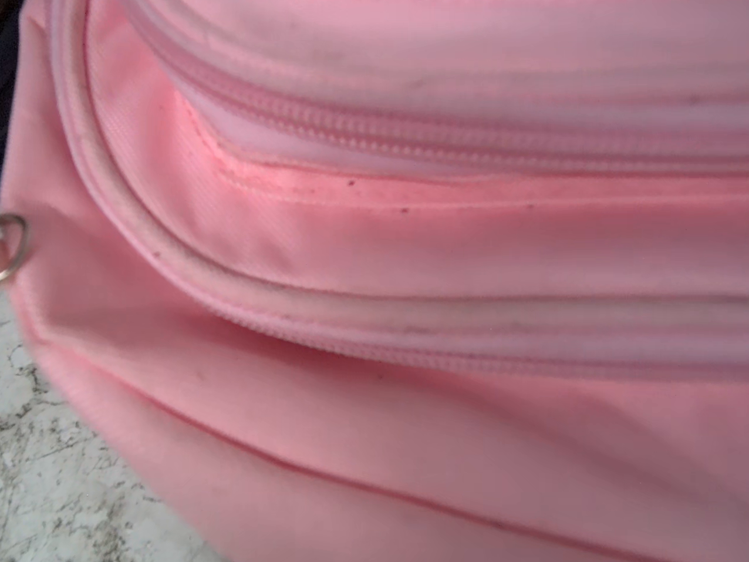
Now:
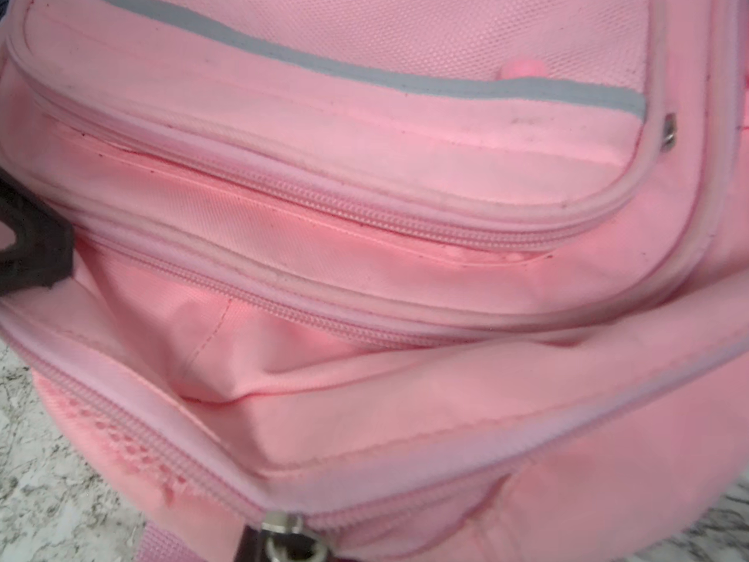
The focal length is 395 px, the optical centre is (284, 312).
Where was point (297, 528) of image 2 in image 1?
moved
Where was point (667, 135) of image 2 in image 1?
out of view
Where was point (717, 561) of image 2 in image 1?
out of view
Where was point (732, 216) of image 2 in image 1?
out of view
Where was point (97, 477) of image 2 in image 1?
out of view
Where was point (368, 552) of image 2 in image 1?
out of view
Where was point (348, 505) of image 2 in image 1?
out of view
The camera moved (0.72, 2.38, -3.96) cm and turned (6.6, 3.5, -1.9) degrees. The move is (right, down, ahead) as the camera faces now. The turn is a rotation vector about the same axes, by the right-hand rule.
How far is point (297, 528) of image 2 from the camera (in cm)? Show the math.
Match in image 1: it moved, so can't triangulate
Depth by eye ~ 8.5 cm
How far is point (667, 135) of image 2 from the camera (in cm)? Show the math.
Match in image 1: out of view, so can't triangulate
Depth by eye ~ 11.3 cm
